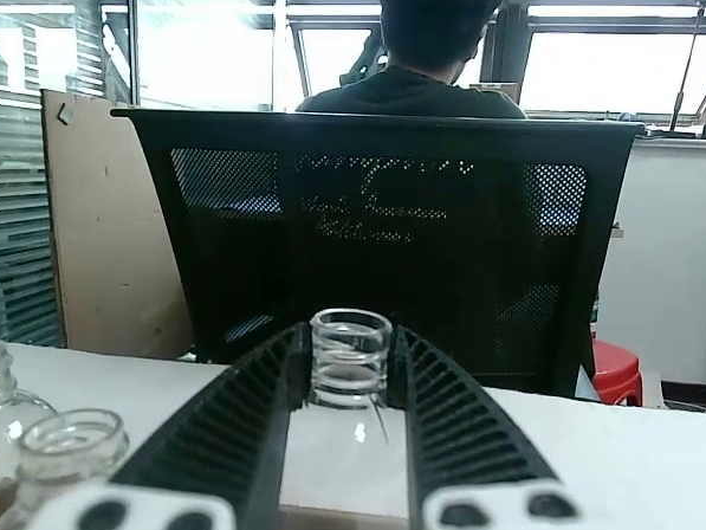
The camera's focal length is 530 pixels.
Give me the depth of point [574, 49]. 215.0 cm
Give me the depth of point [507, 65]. 220.5 cm
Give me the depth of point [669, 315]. 207.8 cm
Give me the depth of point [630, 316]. 212.0 cm
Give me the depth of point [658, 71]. 210.0 cm
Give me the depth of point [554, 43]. 216.1 cm
